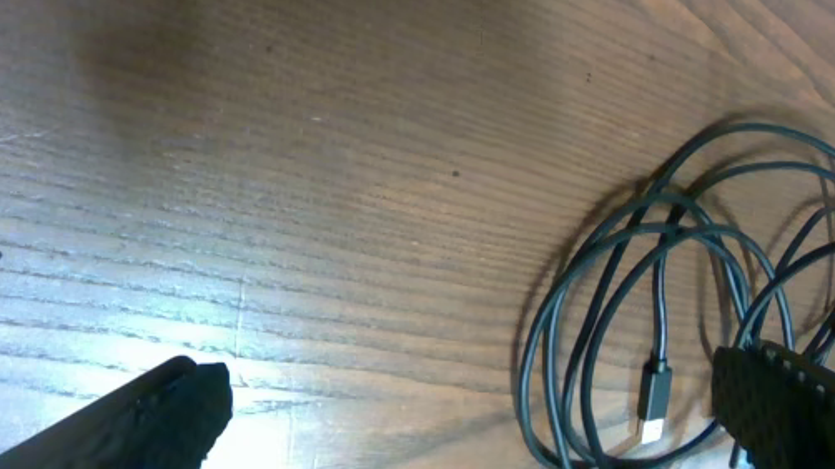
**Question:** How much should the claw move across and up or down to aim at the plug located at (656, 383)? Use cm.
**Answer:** 9.6 cm right / 13.6 cm down

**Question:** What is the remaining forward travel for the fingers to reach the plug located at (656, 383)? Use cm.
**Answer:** 12.9 cm

